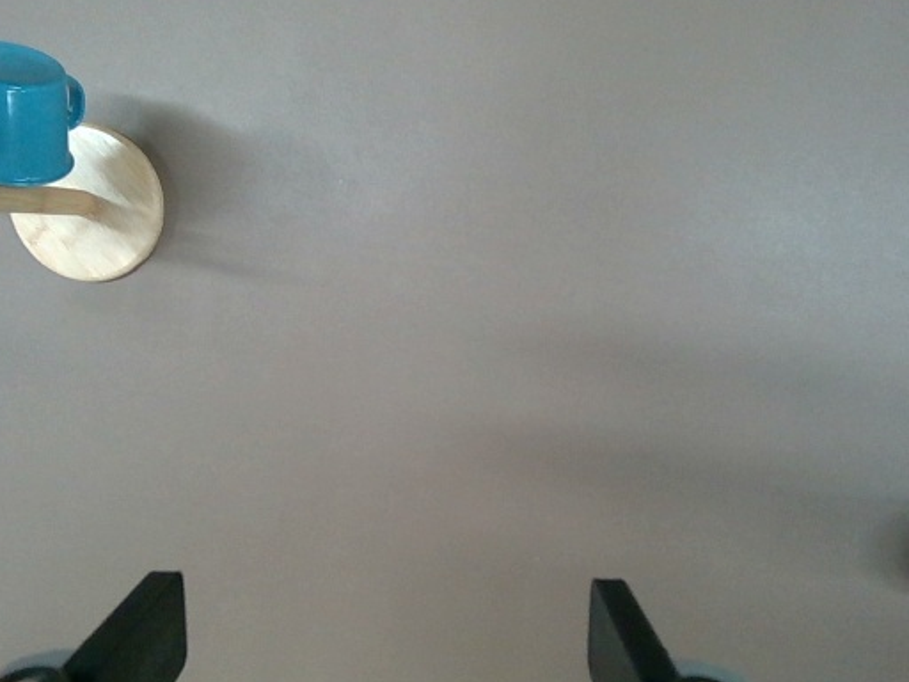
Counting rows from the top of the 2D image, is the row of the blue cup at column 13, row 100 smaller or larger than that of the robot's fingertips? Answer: smaller
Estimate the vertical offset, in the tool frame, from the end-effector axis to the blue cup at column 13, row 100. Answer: 19.8 cm up
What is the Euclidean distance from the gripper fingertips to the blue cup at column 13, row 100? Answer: ~42.2 cm
